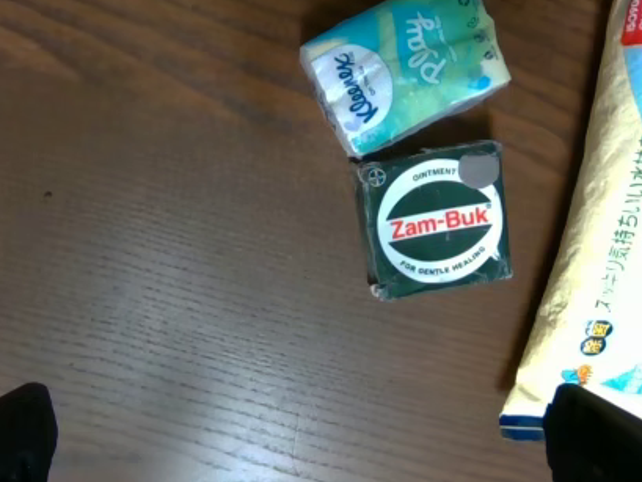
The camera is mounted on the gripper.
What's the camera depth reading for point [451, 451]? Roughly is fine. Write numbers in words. twenty-eight centimetres
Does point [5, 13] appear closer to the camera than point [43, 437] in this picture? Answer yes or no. no
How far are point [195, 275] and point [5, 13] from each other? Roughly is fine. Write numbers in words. fifteen centimetres
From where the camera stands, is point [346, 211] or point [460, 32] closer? point [460, 32]
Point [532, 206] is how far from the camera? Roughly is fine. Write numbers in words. twenty-six centimetres
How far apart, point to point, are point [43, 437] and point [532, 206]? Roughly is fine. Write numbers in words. twenty-three centimetres
